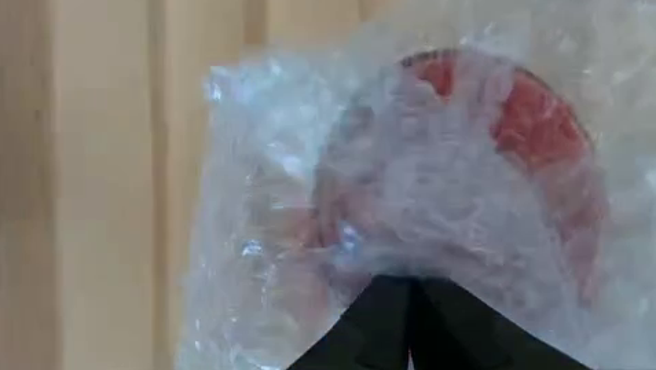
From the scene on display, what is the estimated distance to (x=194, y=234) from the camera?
20.1cm

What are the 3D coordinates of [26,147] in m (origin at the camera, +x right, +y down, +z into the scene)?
(-0.122, -0.015, 0.193)

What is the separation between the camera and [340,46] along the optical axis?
0.212 m

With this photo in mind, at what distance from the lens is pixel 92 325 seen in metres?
0.194

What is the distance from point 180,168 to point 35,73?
0.067m

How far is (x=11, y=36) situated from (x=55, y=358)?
13.2 centimetres

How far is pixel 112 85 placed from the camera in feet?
0.651

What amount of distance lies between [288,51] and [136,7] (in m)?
0.065

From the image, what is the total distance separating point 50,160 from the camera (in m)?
0.194

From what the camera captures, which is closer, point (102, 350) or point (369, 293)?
point (369, 293)

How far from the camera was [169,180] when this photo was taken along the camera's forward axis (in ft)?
0.657

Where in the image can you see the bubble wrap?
(405, 253)

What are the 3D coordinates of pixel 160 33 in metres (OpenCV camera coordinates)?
(-0.071, -0.065, 0.202)

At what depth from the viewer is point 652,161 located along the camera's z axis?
240mm

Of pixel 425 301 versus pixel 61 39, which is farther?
pixel 61 39

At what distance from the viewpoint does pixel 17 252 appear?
19.1 centimetres

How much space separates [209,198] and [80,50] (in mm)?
80
